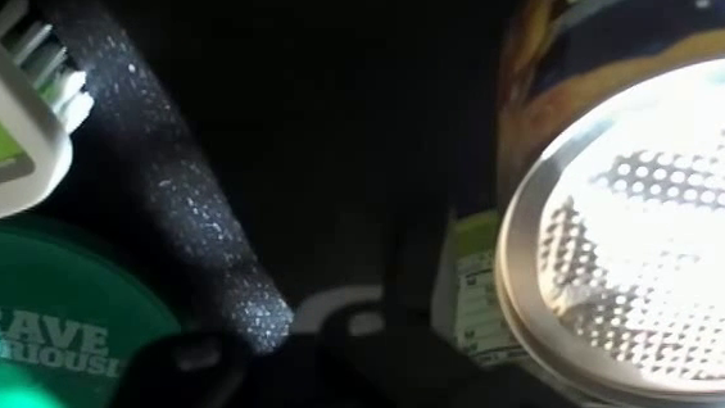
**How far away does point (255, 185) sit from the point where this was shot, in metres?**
0.242

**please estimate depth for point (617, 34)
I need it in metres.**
0.148

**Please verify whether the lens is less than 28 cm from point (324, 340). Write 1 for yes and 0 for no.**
1

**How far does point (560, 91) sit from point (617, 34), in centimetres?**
1.4

